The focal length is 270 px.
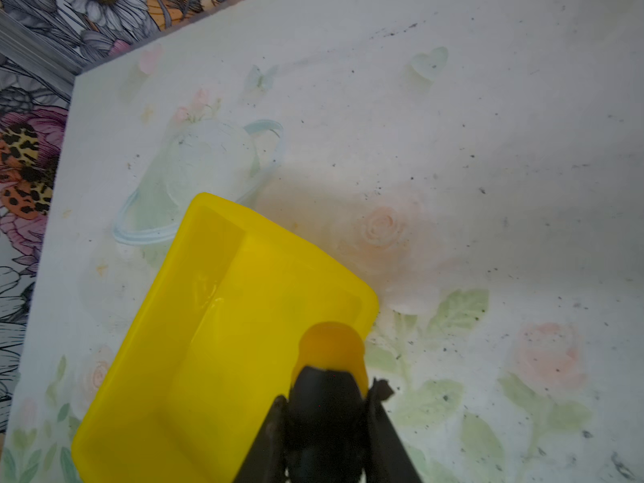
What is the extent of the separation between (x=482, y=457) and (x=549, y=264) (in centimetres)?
14.1

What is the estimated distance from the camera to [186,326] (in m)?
0.270

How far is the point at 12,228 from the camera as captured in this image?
45.6 cm

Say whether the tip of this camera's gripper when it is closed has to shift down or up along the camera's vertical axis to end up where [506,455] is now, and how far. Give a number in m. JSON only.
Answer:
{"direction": "down", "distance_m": 0.088}

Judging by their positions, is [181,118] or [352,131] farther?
[181,118]

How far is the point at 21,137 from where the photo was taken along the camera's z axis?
1.573 feet

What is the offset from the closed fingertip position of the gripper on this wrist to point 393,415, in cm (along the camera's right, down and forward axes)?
(5.7, 7.8, 12.1)

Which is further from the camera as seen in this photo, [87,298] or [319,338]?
[87,298]

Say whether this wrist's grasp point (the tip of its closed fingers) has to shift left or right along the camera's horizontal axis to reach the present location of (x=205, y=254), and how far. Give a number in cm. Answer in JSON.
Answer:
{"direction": "left", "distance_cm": 10.8}

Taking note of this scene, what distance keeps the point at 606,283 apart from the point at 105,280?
52.5cm

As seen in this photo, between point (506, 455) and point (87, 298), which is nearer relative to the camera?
point (506, 455)

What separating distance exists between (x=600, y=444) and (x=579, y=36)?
28.7 cm

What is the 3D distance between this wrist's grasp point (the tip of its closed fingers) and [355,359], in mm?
25

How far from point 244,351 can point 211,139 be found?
0.247m

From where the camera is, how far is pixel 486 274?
21.1 cm

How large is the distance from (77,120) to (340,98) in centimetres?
47.5

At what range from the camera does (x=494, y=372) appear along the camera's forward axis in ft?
0.642

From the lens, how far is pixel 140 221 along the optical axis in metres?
0.368

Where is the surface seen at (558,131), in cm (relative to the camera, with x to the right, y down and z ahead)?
(18.8, -8.1, 21.5)

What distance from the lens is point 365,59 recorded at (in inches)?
11.53

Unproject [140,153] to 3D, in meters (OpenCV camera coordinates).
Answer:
(-0.260, -0.116, 0.398)

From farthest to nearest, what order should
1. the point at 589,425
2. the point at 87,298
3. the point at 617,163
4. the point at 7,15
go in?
the point at 7,15 > the point at 87,298 > the point at 617,163 > the point at 589,425

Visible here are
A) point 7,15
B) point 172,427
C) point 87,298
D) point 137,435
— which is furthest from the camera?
point 7,15

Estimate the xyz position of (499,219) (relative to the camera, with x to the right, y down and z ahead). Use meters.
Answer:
(0.143, -0.016, 0.216)

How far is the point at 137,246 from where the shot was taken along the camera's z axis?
361 mm

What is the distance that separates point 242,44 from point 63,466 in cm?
54.6

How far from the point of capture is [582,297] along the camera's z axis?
18.7cm
